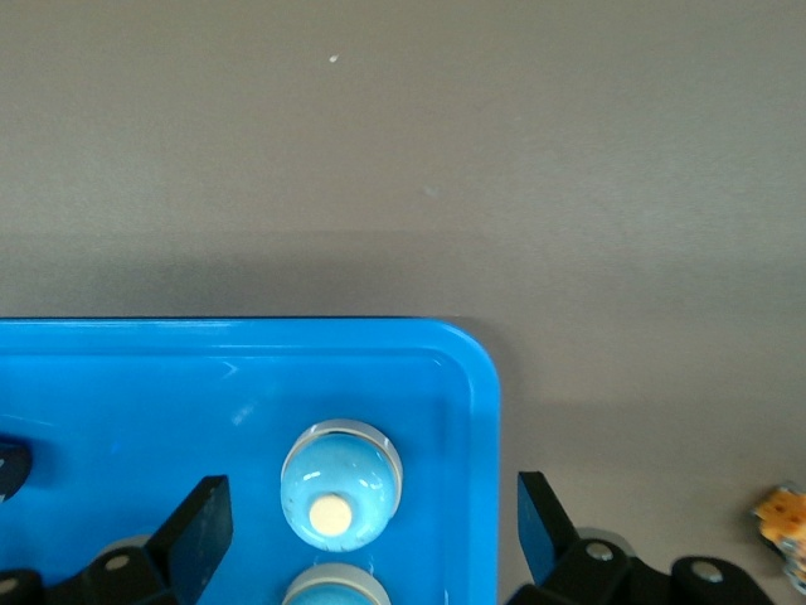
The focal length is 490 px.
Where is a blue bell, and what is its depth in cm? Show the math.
Position in the image: (340, 484)
Edge pixels: (341, 420), (341, 551)
Apparent span = 551 - 420 = 131 px
Real span ~ 6.2 cm
Depth = focal length * real span / apparent span = 490 * 6.2 / 131 = 23.2 cm
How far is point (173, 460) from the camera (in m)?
0.269
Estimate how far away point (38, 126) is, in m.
0.251
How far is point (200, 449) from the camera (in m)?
0.268
